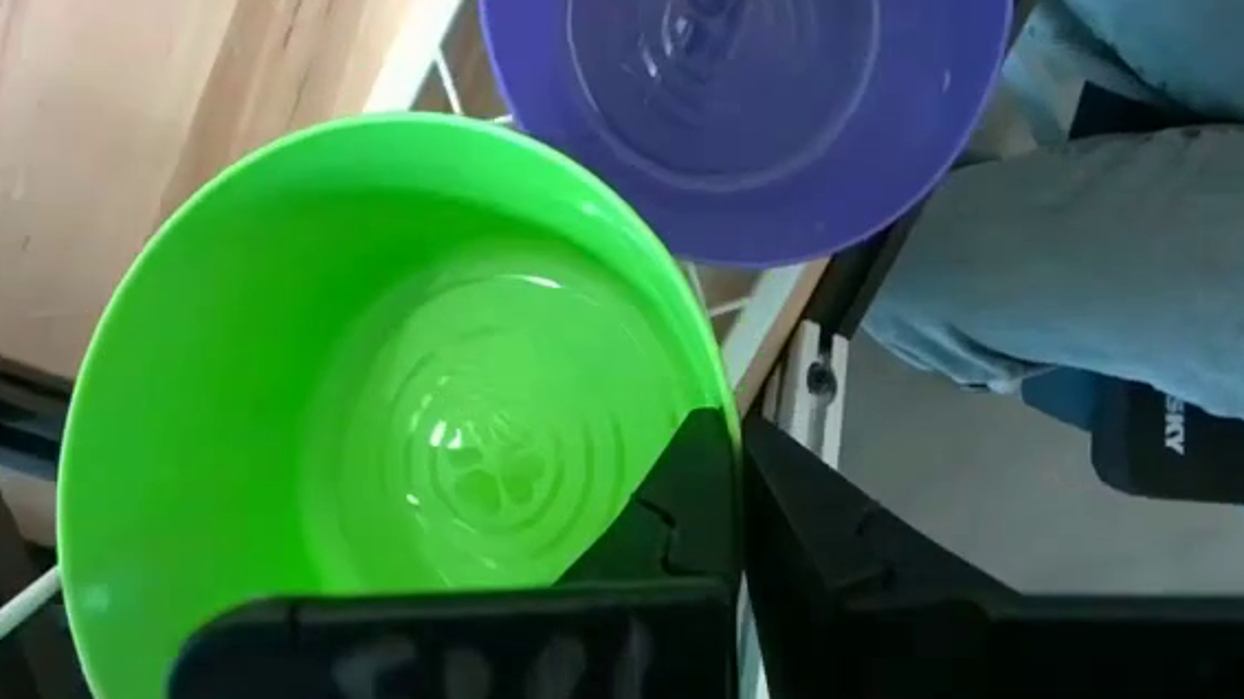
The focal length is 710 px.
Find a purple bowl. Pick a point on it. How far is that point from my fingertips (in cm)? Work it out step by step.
Where the fingertips would meet: at (742, 445), depth: about 11.0 cm
Purple bowl: at (750, 60), depth: about 19.8 cm
Ahead = object depth - fingertip depth = 19.8 - 11.0 = 8.8 cm
Right of the fingertips: about 1.1 cm
Down from the fingertips: about -9.2 cm
Total distance = sqrt(ahead^2 + right^2 + down^2) = sqrt(8.8^2 + 1.1^2 + (-9.2)^2) = 12.8 cm
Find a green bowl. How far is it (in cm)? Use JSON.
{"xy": [398, 372], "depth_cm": 14.0}
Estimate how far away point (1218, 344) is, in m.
0.487
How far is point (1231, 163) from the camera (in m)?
0.479
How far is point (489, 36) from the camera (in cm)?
14.8
